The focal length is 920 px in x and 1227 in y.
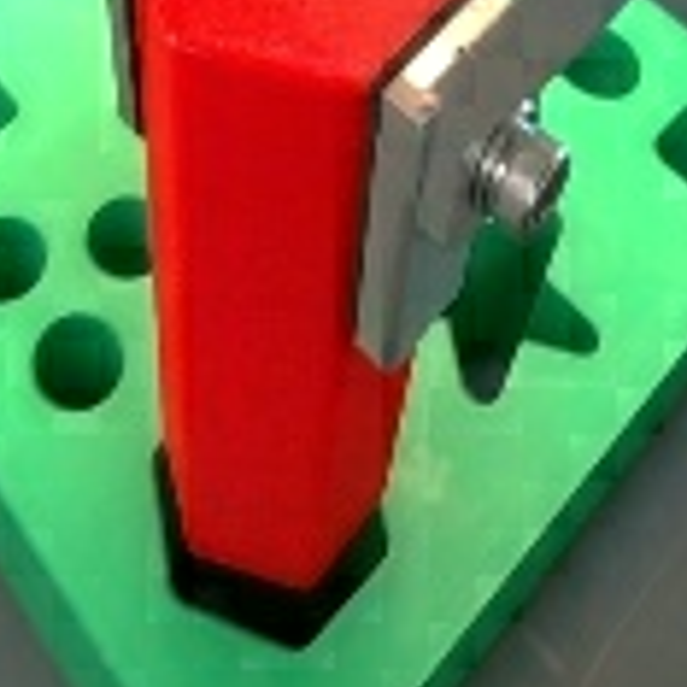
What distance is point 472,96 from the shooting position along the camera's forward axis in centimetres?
11.2

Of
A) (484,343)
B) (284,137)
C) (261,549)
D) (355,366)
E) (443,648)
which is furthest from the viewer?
(484,343)

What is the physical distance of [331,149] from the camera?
0.382 ft

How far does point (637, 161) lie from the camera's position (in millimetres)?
268

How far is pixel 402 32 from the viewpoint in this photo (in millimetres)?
116

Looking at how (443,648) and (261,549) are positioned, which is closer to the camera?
(261,549)

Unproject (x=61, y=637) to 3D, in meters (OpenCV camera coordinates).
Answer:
(-0.065, 0.051, 0.203)

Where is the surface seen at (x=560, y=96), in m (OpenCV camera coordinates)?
(0.062, -0.053, 0.278)

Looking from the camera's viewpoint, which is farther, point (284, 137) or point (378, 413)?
point (378, 413)

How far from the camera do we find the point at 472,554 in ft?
0.660

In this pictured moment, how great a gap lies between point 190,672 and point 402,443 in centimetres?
6.3

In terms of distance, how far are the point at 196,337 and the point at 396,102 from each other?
4.6cm

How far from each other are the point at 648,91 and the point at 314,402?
180mm

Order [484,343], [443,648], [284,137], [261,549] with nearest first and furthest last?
[284,137] → [261,549] → [443,648] → [484,343]

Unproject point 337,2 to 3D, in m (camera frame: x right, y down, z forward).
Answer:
(-0.001, -0.032, 0.118)

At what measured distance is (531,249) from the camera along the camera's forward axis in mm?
262

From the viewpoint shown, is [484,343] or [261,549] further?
[484,343]

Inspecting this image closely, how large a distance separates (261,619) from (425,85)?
0.339ft

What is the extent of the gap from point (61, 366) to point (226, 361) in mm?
96

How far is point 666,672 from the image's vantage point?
250 millimetres

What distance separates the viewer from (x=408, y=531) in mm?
201

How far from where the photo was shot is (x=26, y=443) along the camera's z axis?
0.197m

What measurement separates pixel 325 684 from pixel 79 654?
0.184ft
